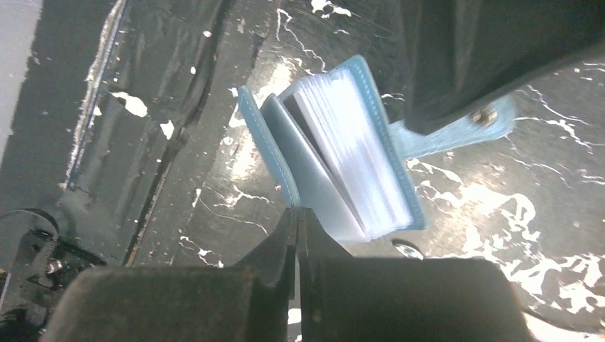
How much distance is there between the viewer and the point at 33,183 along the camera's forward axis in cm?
24.3

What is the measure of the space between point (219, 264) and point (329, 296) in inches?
8.81

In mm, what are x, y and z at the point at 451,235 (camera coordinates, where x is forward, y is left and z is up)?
(216, -104, -43)

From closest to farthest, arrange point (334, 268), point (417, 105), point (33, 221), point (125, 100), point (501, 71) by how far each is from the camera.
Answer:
point (334, 268), point (501, 71), point (417, 105), point (125, 100), point (33, 221)

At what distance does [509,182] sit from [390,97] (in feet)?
0.323

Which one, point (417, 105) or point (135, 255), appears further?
point (135, 255)

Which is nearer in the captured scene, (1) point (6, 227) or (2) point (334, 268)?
(2) point (334, 268)

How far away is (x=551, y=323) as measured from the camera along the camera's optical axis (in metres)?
0.219

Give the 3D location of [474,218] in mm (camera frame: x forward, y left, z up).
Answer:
(212, -118, -31)

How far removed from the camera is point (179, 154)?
232 mm

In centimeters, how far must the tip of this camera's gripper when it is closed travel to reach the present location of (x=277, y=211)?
8.0

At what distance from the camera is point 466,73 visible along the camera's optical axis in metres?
0.113

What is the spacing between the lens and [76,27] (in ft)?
0.711

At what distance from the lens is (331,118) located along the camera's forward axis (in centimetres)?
17.3

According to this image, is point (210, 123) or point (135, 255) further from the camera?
point (135, 255)

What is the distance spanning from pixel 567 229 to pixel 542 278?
3.8cm

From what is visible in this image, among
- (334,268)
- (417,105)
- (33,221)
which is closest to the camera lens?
(334,268)

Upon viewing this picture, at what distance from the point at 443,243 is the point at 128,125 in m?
0.246

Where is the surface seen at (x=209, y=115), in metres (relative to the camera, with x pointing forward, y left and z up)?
(0.223, 0.068, 0.042)

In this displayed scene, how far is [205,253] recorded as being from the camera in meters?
0.239

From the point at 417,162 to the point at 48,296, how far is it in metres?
0.317

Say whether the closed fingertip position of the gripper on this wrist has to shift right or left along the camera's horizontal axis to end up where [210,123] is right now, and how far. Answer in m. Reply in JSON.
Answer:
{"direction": "left", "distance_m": 0.065}

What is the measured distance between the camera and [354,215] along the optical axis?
0.596 ft

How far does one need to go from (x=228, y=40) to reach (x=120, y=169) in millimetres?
129

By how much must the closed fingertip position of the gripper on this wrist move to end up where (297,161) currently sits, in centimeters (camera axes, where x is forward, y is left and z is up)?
(2.5, 0.1, 2.6)

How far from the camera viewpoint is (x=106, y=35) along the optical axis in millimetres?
216

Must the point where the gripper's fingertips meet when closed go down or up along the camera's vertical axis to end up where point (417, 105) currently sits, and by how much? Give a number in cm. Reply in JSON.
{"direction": "up", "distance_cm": 5.0}
